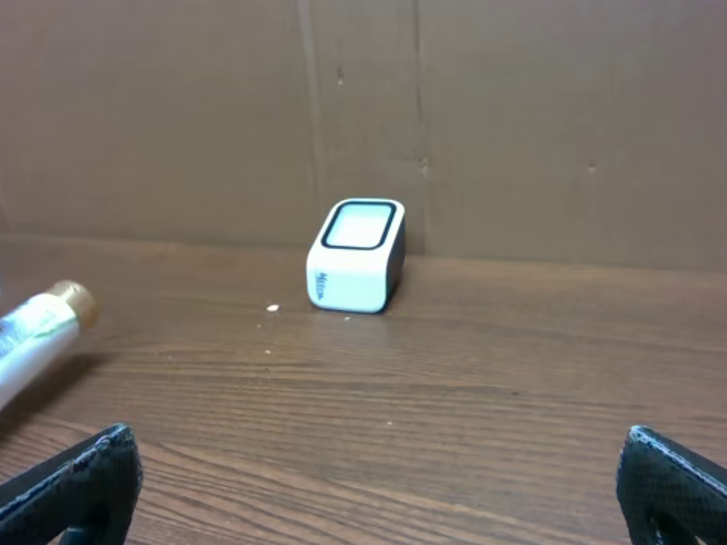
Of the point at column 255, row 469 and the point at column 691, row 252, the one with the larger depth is the point at column 691, row 252.
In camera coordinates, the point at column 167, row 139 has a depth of 74.0 cm.
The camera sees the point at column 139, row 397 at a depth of 43.4 cm.
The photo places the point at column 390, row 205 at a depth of 58.0 cm.
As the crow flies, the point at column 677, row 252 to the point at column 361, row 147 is 40.2 cm.
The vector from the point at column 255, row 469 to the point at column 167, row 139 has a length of 56.0 cm.
